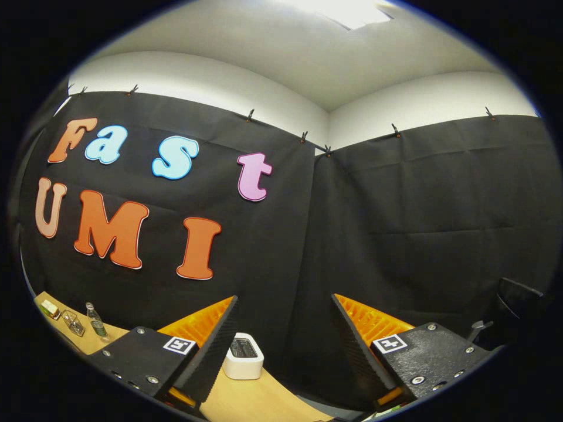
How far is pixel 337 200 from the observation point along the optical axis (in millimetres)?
993

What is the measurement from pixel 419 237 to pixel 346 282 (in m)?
0.401

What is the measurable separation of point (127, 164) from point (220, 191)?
488 mm

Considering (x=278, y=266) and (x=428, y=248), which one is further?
(x=278, y=266)

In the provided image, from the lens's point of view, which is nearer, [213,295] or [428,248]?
[428,248]

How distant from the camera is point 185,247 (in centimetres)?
71.9

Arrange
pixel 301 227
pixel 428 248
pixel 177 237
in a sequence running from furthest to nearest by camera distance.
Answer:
pixel 301 227, pixel 177 237, pixel 428 248

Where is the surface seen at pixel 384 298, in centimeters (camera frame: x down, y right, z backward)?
(39.2, 41.1, -59.4)

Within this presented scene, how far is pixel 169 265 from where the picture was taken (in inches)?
26.47

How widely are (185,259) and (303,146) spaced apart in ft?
3.221

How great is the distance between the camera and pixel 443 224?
1.583 ft

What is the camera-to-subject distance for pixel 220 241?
2.594ft

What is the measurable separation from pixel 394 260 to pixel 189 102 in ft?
4.337

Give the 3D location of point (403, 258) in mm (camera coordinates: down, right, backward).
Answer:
(204, 466, -586)

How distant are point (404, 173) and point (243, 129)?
83.8cm

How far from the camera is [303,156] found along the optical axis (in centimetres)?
110.7

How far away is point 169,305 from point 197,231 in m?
0.416

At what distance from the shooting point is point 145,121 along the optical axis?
25.67 inches

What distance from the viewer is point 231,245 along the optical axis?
0.812 m

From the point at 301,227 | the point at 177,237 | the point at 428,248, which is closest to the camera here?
the point at 428,248

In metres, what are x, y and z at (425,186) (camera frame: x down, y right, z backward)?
(-0.115, 0.563, -0.574)

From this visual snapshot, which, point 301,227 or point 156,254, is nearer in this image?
point 156,254

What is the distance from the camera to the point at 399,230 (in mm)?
640
